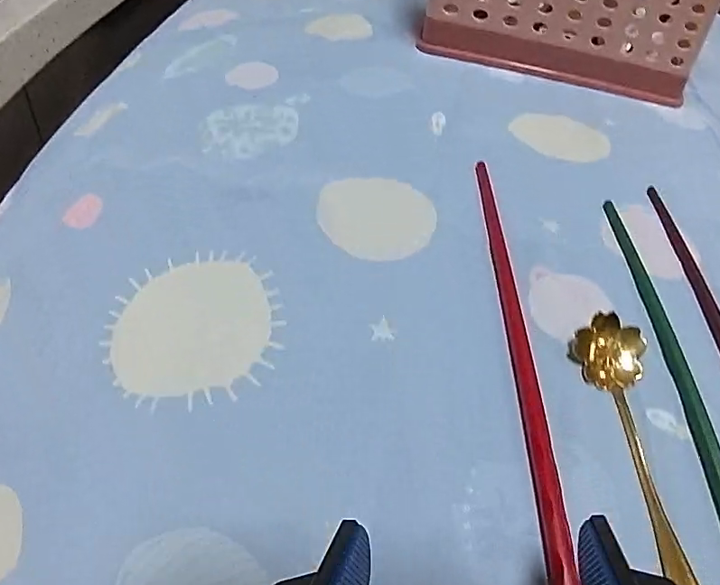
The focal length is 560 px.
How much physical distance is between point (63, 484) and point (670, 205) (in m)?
0.28

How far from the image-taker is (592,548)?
0.325 ft

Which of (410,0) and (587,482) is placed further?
(410,0)

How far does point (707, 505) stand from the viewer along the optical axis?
0.461ft

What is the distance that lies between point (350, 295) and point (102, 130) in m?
0.19

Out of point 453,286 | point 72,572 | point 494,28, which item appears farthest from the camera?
point 494,28

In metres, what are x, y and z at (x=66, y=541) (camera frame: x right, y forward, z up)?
(-0.093, 0.139, -0.068)

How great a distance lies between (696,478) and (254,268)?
0.566 ft

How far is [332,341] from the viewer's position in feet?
0.61

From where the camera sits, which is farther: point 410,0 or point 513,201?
point 410,0

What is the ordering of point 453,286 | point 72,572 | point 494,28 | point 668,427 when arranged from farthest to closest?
point 494,28 > point 453,286 > point 668,427 > point 72,572

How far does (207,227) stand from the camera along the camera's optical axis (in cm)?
22.3

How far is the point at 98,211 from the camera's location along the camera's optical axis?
0.23 m

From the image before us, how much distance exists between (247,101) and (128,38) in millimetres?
248

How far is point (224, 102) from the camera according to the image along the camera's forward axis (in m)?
0.29

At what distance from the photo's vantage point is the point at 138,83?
12.44 inches

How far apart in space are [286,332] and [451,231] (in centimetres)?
7.9

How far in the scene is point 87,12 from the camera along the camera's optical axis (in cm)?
35.9

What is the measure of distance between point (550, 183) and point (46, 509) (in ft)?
0.79

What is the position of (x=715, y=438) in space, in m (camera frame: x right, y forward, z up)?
(0.118, 0.154, -0.046)

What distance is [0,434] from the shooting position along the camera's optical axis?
0.530 feet

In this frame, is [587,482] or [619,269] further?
[619,269]

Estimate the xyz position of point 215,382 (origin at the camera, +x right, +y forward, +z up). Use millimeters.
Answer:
(-47, 175, -27)
